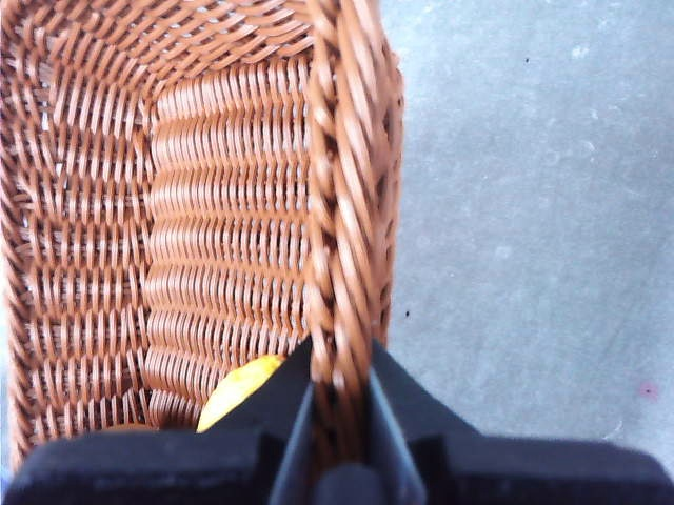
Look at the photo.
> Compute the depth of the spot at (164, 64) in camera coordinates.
21.9 centimeters
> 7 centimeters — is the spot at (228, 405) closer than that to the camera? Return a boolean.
false
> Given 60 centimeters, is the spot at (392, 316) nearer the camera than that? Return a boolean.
true
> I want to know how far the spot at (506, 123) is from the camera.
38.8 centimeters
